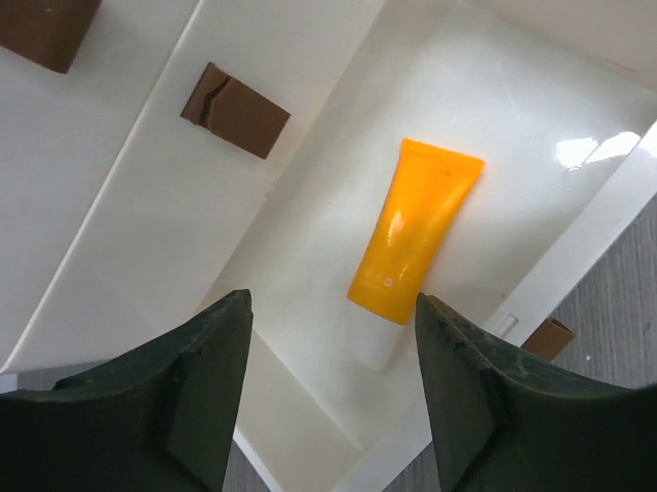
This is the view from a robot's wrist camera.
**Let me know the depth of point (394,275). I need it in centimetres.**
22.2 centimetres, roughly.

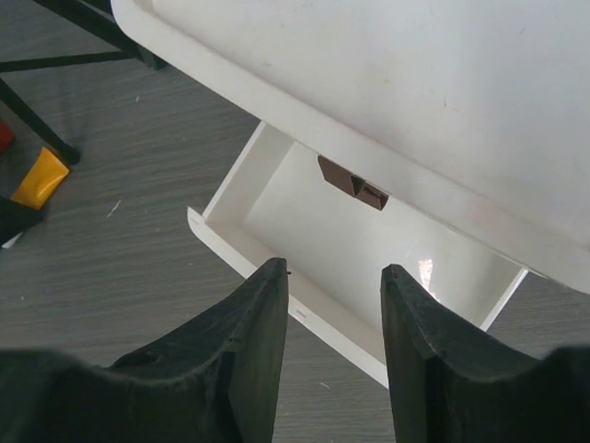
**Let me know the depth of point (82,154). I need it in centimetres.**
56.4 centimetres, roughly.

